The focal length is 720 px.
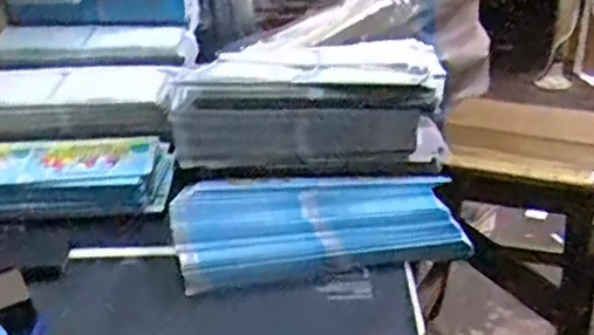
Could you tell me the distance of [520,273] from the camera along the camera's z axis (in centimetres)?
148.7

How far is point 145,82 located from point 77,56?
193 millimetres

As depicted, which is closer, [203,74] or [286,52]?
[203,74]

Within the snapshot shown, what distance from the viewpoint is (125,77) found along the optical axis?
3.504 feet

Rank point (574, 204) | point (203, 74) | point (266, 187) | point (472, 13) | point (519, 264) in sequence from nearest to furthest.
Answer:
point (266, 187), point (203, 74), point (574, 204), point (519, 264), point (472, 13)

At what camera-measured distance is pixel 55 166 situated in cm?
90.5

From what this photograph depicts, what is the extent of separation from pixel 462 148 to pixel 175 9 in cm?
57.6

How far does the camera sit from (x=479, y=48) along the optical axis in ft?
6.797

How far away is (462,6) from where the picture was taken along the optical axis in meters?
1.954

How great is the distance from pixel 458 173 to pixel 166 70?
571mm

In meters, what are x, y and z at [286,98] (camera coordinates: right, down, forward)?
(-0.013, -0.086, 0.901)

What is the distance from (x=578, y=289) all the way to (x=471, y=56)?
840mm

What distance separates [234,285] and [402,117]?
30.6cm

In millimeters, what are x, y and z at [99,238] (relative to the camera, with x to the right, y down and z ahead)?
(-251, 90, 899)

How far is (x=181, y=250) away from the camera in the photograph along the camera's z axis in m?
0.770

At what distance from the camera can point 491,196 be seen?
52.59 inches

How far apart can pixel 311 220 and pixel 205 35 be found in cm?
80.3

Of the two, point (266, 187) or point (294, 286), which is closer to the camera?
point (294, 286)

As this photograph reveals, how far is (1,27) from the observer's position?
125.0 cm

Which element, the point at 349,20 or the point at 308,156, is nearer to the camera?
the point at 308,156

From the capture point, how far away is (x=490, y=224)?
2.125 meters

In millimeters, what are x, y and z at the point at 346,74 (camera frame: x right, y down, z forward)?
(67, -126, 979)

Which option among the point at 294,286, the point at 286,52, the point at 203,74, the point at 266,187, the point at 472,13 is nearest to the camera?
the point at 294,286
